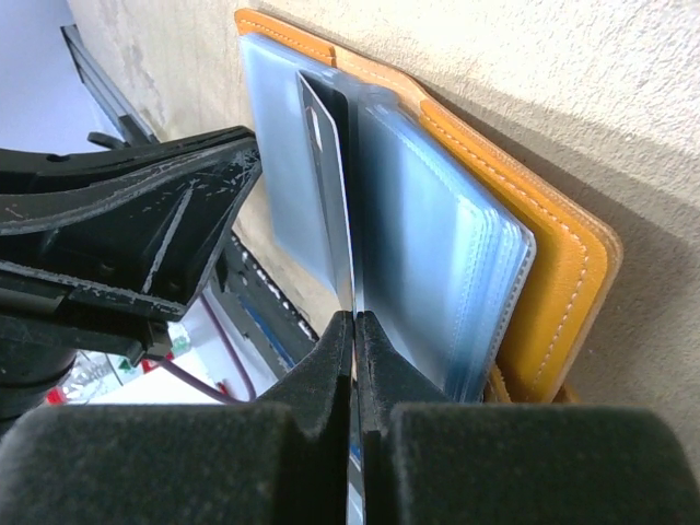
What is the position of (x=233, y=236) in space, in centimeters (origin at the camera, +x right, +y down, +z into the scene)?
(-8.0, -1.8, 32.8)

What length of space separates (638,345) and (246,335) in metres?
0.342

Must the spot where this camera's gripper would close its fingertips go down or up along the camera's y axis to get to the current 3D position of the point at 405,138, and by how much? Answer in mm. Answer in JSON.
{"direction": "up", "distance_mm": 46}

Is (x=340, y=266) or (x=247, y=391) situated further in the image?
(x=247, y=391)

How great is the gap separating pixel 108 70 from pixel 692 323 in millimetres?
507

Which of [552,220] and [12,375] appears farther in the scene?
[12,375]

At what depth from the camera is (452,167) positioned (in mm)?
98

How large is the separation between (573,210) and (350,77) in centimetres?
7.6

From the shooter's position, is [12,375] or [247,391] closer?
[12,375]

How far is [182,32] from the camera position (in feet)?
0.801

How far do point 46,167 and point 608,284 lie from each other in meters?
0.196

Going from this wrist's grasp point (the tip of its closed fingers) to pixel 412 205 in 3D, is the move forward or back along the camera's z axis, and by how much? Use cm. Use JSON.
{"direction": "back", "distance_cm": 3.7}

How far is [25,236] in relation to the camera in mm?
167

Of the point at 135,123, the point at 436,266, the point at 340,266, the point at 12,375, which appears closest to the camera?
the point at 436,266

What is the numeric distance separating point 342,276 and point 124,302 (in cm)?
9.2

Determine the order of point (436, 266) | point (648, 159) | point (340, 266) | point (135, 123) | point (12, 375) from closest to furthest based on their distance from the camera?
point (648, 159), point (436, 266), point (340, 266), point (12, 375), point (135, 123)

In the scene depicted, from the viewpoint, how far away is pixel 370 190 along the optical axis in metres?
0.133

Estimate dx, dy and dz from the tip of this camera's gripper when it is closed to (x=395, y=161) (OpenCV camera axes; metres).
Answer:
(0.009, -0.042, -0.035)

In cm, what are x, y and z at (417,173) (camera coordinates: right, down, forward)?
(1.5, -2.0, 10.6)

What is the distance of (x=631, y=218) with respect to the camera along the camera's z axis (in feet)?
0.286

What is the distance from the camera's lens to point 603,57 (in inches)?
3.12

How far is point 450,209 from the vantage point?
0.319ft

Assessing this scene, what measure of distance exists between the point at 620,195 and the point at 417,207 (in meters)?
0.042

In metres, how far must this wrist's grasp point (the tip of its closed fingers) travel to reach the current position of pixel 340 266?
0.023

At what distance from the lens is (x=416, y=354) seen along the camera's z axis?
132 mm

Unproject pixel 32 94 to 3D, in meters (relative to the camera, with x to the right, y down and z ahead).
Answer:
(-0.377, -0.199, 0.568)

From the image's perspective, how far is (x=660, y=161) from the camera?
7.9 centimetres
